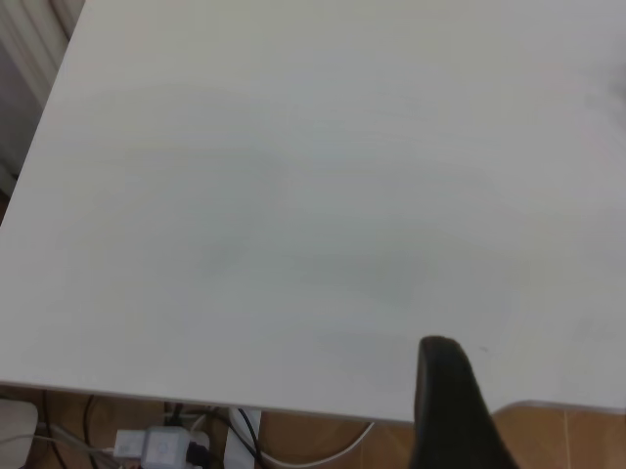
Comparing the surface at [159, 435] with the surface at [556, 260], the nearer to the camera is the surface at [556, 260].
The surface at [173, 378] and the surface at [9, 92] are 58.8cm apart.
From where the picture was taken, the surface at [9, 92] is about 85.0cm away.
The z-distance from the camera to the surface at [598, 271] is 50.3cm.
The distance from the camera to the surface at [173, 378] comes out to 47.4cm.
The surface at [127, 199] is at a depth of 54.4cm.
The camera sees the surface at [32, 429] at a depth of 125.8cm.
